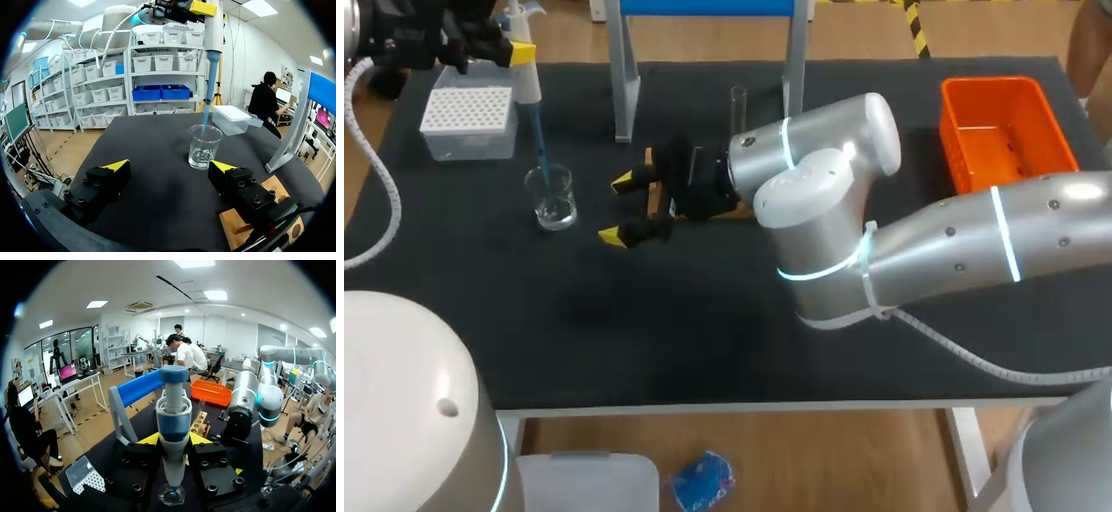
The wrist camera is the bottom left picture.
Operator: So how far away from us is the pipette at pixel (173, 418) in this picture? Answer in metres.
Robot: 0.074 m
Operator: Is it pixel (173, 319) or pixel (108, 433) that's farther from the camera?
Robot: Pixel (173, 319)
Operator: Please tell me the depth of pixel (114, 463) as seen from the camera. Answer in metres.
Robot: 0.317 m
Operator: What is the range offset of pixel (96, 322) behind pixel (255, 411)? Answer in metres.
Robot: 2.803 m
